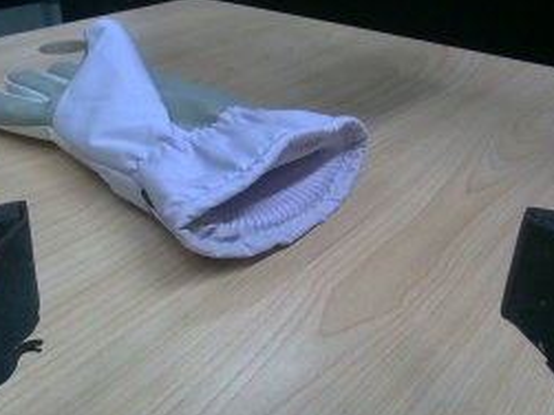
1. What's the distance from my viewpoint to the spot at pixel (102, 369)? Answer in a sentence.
The spot at pixel (102, 369) has a depth from the camera of 5.9 in.
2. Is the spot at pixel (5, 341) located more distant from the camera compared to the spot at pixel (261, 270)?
No.
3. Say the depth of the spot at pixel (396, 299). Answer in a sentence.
The range from the camera to the spot at pixel (396, 299) is 7.4 in.
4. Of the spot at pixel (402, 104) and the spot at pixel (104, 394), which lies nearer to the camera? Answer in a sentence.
Of the spot at pixel (402, 104) and the spot at pixel (104, 394), the camera is closer to the spot at pixel (104, 394).
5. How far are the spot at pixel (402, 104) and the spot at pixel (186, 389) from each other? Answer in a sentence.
The distance from the spot at pixel (402, 104) to the spot at pixel (186, 389) is 10.4 in.
